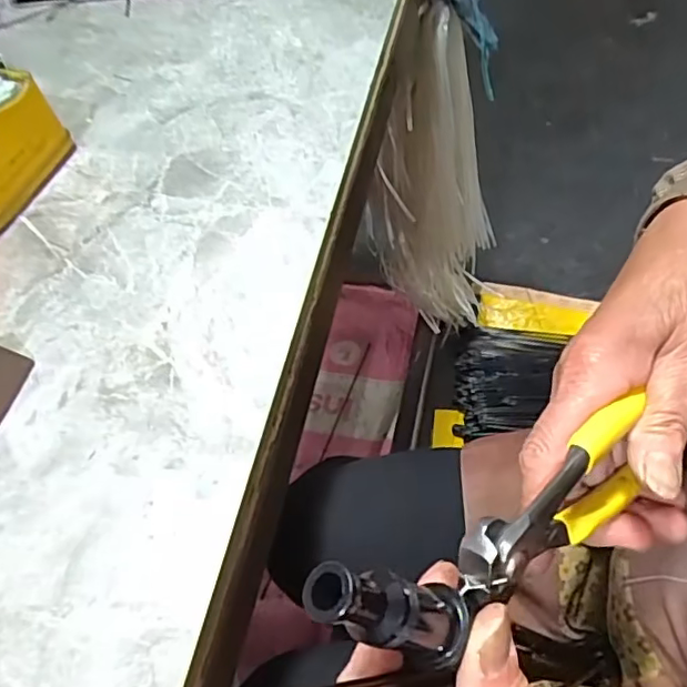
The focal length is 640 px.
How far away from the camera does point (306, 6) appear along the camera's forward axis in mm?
632

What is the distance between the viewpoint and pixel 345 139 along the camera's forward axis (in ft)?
1.664

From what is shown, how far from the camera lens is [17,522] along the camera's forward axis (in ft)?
1.169

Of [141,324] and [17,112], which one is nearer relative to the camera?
[141,324]

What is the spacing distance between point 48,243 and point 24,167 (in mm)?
70

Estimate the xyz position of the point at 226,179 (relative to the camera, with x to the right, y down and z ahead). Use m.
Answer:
(-0.082, -0.120, 0.496)

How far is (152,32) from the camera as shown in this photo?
0.652 m

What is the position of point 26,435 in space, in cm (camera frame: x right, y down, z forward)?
(-17.5, 5.3, 38.9)

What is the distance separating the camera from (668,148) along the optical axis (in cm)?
164.7

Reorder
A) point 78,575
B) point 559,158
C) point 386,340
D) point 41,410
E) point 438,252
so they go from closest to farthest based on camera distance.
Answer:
1. point 78,575
2. point 41,410
3. point 438,252
4. point 386,340
5. point 559,158

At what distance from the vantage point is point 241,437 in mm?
361

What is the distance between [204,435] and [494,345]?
1.005 m

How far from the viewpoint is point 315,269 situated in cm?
43.7

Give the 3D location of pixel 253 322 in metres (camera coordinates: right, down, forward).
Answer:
(-0.053, -0.012, 0.410)

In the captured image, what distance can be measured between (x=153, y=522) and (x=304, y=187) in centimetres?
25.3

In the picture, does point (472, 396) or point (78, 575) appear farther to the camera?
point (472, 396)

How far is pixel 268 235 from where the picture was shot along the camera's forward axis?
1.489 ft

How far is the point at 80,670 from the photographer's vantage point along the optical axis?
0.999 feet

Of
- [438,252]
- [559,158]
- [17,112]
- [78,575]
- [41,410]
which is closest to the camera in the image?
[78,575]

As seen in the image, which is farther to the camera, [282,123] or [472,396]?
[472,396]

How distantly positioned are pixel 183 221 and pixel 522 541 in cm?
35.5

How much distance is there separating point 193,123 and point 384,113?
16.0cm

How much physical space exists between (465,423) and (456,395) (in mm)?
73
